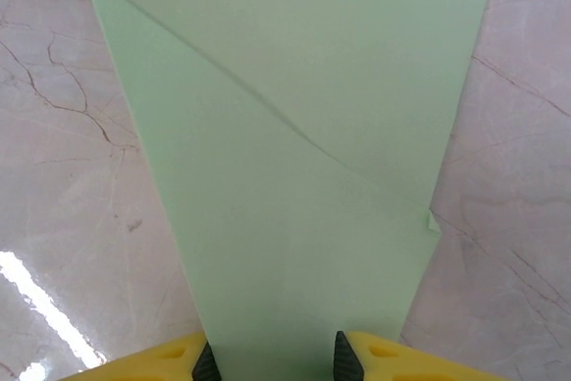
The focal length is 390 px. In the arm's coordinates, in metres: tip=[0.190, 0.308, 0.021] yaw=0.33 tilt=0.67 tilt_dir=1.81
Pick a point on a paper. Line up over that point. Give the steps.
Paper: at (292, 104)
Going straight down, the gripper lands at: (274, 342)
Gap right in the image: about 0.007 m
Gap up in the image: about 0.070 m
Image right, in the arm's axes = (cos(yaw), sin(yaw)) = (cos(0.33), sin(0.33)) = (0.946, 0.324)
Image up, in the arm's axes = (-sin(yaw), cos(yaw)) = (-0.324, 0.946)
Move = gap right * image right + gap up * image up = 0.007 * (0.946, 0.324) + 0.070 * (-0.324, 0.946) = (-0.016, 0.068) m
New position = tip + move = (0.190, 0.308) + (-0.016, 0.068) = (0.174, 0.376) m
Distance to move = sqrt((-0.016)^2 + 0.068^2) = 0.070 m
Lined up before moving (within 0.02 m)? 0.070 >= 0.02, so no
